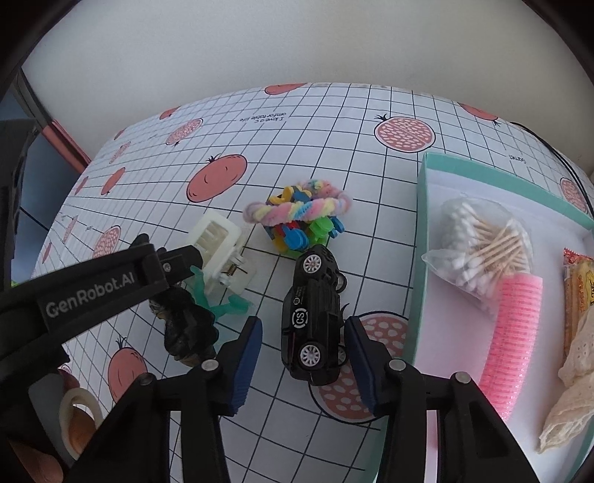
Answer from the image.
estimated depth of the spot at pixel (x=225, y=158): 223 mm
estimated depth of the spot at pixel (x=464, y=307): 111 mm
estimated depth of the spot at pixel (x=270, y=379): 124 mm
estimated depth of the spot at pixel (x=214, y=240): 141 mm
